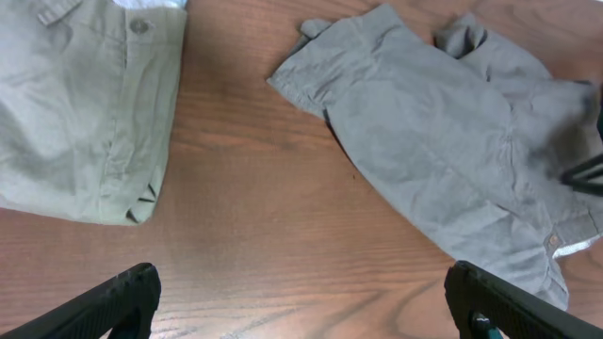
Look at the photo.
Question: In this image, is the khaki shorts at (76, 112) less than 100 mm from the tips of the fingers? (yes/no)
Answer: no

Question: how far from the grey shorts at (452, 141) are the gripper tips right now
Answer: 419 mm

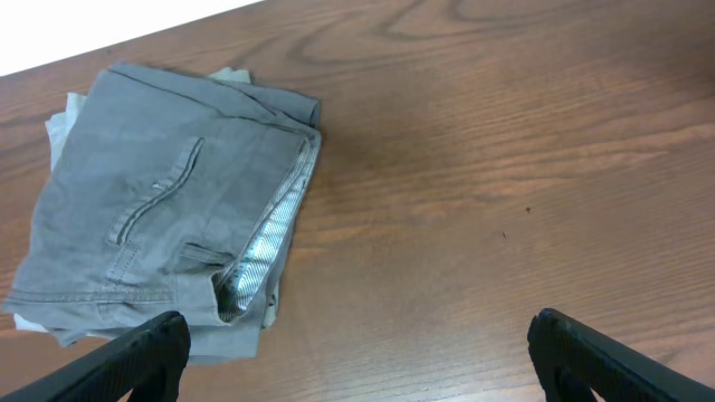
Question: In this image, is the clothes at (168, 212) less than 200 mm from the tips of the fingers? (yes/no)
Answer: no

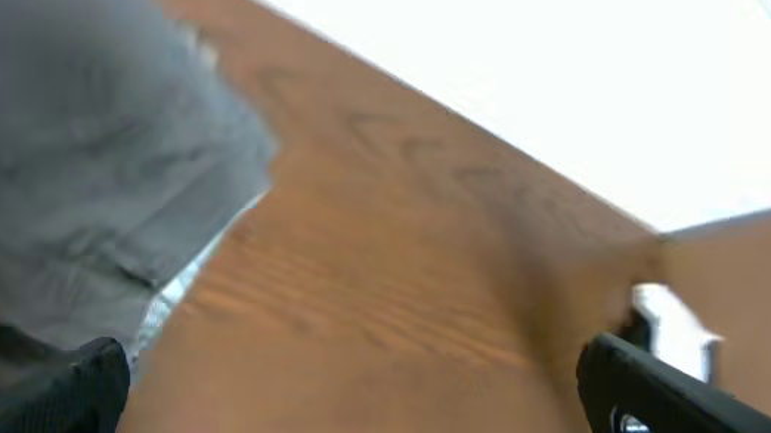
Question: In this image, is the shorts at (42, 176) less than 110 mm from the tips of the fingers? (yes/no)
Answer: no

